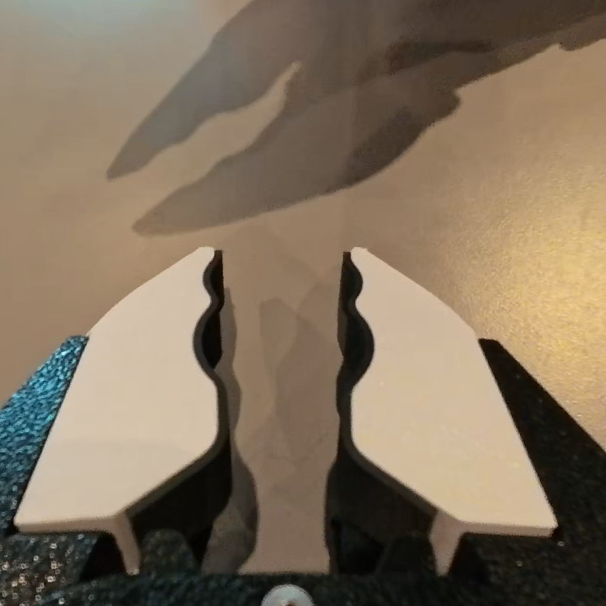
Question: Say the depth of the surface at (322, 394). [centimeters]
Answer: About 14.4 cm from the camera.

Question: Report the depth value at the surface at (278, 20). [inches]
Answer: Maybe 7.5 in.

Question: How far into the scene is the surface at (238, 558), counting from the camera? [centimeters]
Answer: The depth is 13.7 cm.

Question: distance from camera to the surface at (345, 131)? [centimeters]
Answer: The depth is 16.8 cm.

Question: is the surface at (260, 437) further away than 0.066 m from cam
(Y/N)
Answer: Y

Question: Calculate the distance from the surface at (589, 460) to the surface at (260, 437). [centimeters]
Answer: Roughly 9.2 cm in a straight line.

